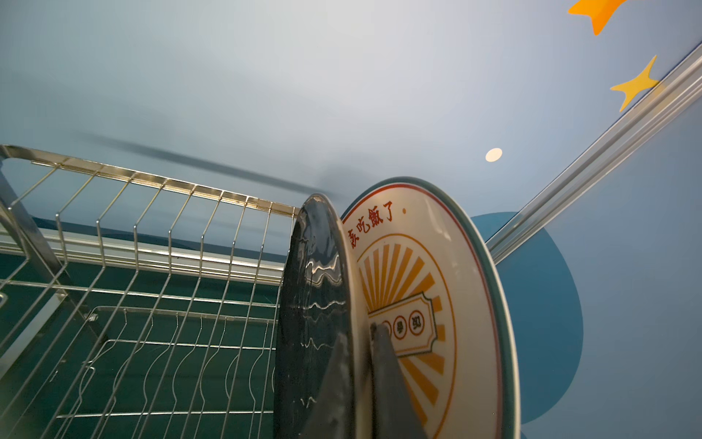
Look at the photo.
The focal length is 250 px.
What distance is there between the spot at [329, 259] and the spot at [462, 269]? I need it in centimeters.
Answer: 6.4 centimeters
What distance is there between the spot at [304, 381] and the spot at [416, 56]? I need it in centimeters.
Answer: 31.9 centimeters
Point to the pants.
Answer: Not in view
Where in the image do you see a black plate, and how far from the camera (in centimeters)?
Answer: [308, 304], 15.1 centimeters
